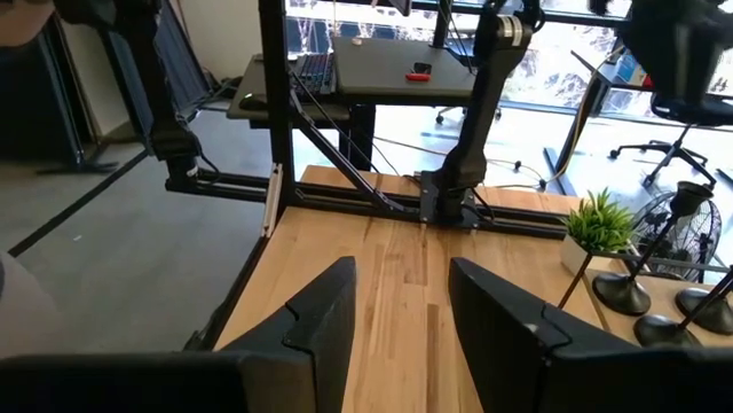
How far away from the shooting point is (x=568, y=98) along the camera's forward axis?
3685 millimetres

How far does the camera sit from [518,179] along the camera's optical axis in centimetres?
269.1

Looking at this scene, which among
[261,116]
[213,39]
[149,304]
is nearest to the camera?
[261,116]

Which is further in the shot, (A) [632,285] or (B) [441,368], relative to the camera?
(B) [441,368]

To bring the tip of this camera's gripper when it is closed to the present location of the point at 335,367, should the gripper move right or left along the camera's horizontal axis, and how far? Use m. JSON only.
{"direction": "left", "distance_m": 0.018}

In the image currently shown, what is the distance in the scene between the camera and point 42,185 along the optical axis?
2235 mm

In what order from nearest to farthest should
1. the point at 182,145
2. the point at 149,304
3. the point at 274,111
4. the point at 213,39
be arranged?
the point at 274,111 → the point at 182,145 → the point at 149,304 → the point at 213,39

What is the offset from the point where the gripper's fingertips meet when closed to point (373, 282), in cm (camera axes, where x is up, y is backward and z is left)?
(-12.0, -56.8, 1.0)

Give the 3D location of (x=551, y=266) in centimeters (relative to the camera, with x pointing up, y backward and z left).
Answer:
(-12.1, -74.4, -35.9)

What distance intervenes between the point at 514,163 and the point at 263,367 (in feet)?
10.084

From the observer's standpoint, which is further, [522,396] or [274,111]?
[274,111]

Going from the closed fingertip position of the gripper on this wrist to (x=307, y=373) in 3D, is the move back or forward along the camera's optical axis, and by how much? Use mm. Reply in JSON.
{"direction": "back", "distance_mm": 55}

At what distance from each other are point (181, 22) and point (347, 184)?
3.163 meters

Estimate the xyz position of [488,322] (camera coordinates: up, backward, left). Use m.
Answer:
(-0.025, -0.078, -0.024)

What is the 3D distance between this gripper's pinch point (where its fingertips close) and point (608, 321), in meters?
0.463

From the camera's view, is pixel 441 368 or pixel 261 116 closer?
pixel 441 368

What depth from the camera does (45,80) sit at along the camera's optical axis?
2.145 meters

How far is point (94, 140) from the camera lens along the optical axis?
2.672 metres

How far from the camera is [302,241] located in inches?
29.63

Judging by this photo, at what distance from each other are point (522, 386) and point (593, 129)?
408.5 centimetres

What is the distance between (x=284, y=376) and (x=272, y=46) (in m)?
0.685

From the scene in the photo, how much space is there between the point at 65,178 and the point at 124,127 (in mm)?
771

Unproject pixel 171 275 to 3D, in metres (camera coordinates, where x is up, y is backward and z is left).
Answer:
(-0.325, -1.735, 0.955)

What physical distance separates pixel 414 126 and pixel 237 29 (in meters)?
1.875

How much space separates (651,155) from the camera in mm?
3140

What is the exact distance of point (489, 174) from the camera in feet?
8.946

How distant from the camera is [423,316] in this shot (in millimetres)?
625
